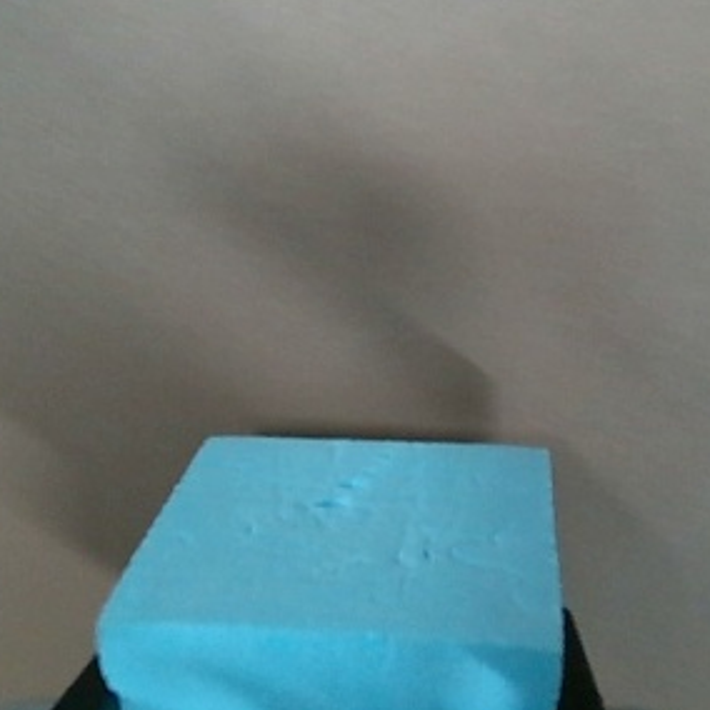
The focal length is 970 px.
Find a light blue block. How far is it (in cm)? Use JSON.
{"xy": [333, 621], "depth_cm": 12.3}
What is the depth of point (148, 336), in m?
0.189
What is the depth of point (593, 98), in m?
0.170
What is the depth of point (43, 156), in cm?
17.9
